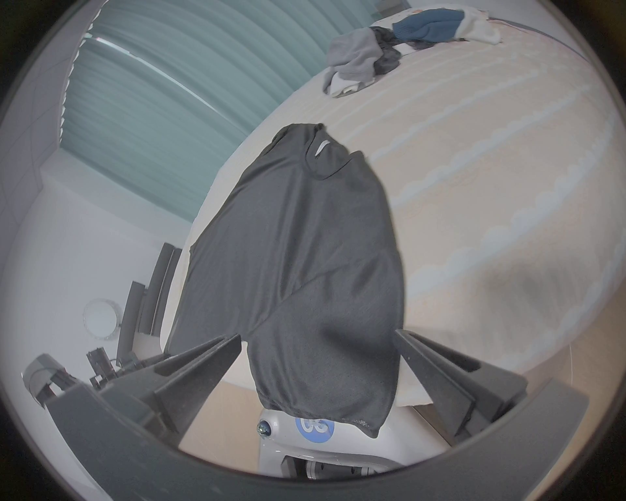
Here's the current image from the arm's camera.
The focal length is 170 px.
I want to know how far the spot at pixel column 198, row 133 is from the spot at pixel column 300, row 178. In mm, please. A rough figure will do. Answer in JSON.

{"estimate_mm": 1805}

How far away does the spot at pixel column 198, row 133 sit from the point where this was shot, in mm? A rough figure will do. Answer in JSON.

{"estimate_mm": 1247}

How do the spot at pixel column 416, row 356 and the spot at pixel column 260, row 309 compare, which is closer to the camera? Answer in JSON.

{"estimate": "spot at pixel column 416, row 356"}

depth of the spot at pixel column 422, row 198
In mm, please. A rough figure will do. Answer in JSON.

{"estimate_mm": 125}

